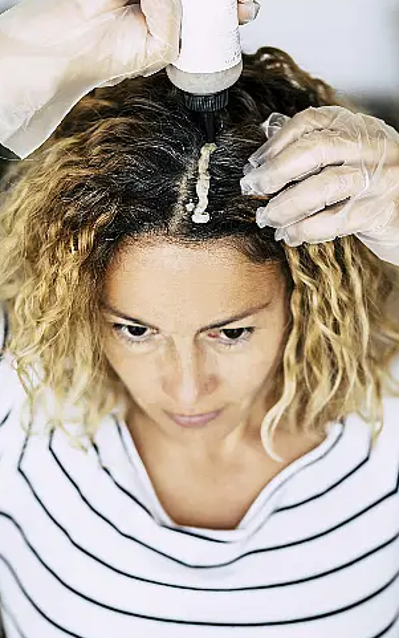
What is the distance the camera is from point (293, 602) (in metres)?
1.10

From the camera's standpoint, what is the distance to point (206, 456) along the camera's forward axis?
1139mm

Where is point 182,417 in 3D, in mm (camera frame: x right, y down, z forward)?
(-16, 90, 1039)

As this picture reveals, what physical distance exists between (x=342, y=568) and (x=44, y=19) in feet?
1.93

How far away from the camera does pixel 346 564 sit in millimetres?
1100

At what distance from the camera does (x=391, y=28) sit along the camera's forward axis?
3.74ft

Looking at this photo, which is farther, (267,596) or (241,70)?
(267,596)

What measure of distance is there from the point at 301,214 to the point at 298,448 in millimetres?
352

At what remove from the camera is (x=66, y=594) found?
1.11m

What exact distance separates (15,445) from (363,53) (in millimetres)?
523

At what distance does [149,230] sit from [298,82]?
0.65ft

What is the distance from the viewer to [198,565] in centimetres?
108

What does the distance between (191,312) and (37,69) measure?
0.24 m

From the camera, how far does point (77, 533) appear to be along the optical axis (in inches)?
43.4

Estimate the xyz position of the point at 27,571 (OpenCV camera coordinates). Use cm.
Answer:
(-17, 25, 112)

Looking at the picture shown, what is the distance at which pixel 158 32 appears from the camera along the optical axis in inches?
31.6

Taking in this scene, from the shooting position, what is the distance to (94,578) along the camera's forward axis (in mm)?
1101

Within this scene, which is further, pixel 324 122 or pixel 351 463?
pixel 351 463

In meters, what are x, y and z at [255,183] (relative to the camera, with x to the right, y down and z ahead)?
(0.04, -0.10, 0.84)

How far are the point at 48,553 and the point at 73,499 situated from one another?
61mm

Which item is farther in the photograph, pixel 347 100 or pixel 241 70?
pixel 347 100
